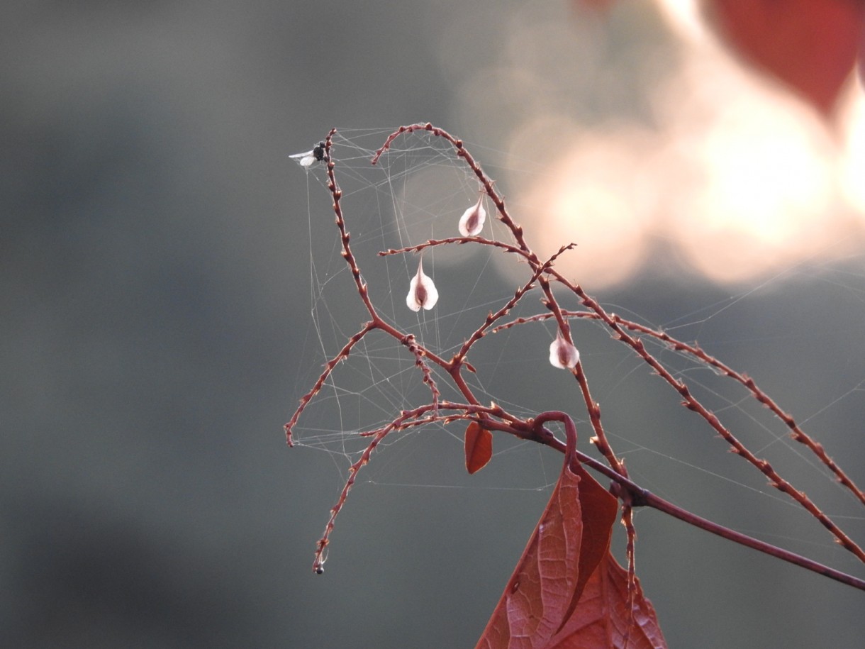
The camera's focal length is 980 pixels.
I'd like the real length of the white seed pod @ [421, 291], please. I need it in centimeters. About 1.0 centimetres, I think.
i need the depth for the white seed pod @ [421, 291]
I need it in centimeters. Estimated at 19.8 centimetres.
